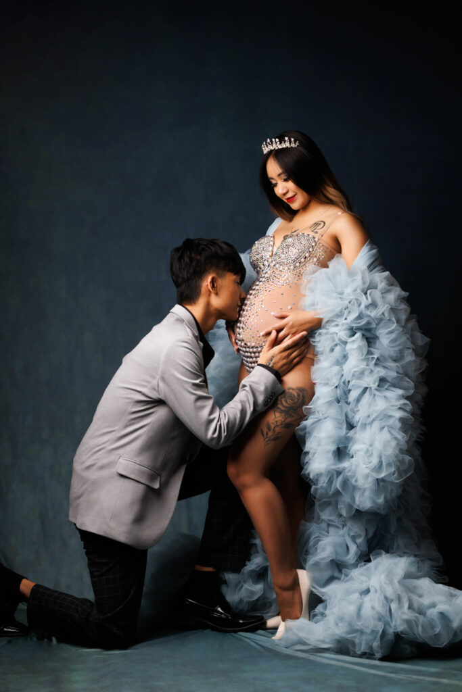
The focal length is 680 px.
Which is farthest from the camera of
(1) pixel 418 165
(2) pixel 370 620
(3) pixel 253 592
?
(1) pixel 418 165

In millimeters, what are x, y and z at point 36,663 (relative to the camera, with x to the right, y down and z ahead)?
(-530, 867, 1858)

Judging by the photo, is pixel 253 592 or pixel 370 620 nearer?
pixel 370 620

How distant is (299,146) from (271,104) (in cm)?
87

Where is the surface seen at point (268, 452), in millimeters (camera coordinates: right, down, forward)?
(113, 317, 2023)

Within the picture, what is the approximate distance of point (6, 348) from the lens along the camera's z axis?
9.53 ft

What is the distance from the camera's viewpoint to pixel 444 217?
9.02 ft

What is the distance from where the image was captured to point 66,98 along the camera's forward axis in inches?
118

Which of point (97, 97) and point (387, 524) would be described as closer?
point (387, 524)

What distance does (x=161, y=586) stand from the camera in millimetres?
2350

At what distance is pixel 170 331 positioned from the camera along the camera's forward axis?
6.61 feet

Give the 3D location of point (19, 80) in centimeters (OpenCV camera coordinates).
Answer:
(-92, -116, 298)

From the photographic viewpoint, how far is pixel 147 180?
3.00m

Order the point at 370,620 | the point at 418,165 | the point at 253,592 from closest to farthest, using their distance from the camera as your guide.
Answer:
the point at 370,620, the point at 253,592, the point at 418,165

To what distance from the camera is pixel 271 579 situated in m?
2.17

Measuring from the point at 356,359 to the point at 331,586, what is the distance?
0.64 m

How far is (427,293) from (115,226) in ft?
4.46

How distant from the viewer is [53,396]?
2.90m

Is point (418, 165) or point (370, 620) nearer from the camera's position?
point (370, 620)

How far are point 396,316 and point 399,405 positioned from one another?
0.27 m

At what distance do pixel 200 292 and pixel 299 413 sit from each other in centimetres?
48

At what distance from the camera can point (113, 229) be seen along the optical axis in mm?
2984

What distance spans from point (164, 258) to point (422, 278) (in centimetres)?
110
